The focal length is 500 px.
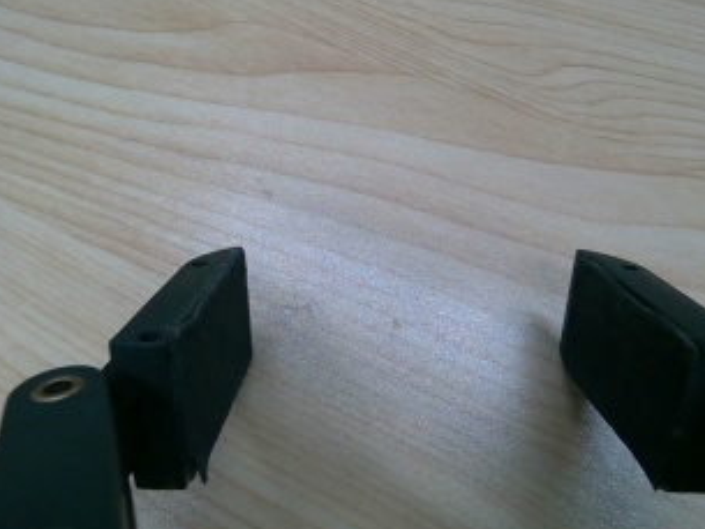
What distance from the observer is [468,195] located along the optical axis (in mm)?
125

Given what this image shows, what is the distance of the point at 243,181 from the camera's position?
12.8cm

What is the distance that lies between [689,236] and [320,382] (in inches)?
3.71

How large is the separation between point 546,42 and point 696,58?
0.147 feet

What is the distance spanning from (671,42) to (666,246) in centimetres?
7.6

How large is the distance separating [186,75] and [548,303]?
0.117 m

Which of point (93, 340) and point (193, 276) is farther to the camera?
point (93, 340)

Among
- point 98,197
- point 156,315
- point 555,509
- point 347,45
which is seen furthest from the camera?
point 347,45

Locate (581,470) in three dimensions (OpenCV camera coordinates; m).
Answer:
(0.044, 0.039, 0.094)

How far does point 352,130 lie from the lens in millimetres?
135

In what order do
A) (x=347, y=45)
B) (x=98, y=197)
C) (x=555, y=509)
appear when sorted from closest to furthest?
(x=555, y=509)
(x=98, y=197)
(x=347, y=45)

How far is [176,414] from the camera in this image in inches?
2.57

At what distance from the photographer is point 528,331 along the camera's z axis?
107 millimetres

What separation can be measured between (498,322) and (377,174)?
0.048 metres

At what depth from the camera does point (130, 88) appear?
14.4cm

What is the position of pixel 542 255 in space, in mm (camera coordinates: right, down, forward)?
(44, -2, 116)

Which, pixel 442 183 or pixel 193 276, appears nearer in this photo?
pixel 193 276

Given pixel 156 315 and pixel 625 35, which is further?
pixel 625 35

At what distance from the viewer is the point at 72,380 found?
0.211ft

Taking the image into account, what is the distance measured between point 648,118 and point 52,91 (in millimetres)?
167

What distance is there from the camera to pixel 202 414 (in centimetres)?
7.1

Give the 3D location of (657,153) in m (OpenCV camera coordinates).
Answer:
(0.081, -0.029, 0.130)

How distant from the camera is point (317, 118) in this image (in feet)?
0.451
